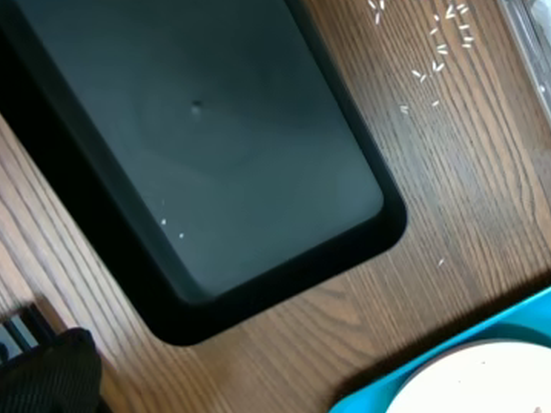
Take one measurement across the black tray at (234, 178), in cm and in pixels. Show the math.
Physical size: about 19.1 cm
Edge pixels: (38, 162), (310, 23)
Size in the image = sqrt((310 - 38)^2 + (162 - 23)^2) = 305 px
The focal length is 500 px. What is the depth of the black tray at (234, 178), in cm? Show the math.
Depth = focal length * physical size / size in the image = 500 * 19.1 / 305 = 31.3 cm
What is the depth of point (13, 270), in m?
0.351
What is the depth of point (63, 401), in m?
0.083
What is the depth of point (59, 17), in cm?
31.3
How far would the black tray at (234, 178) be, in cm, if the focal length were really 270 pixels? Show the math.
Depth = focal length * physical size / size in the image = 270 * 19.1 / 305 = 16.9 cm
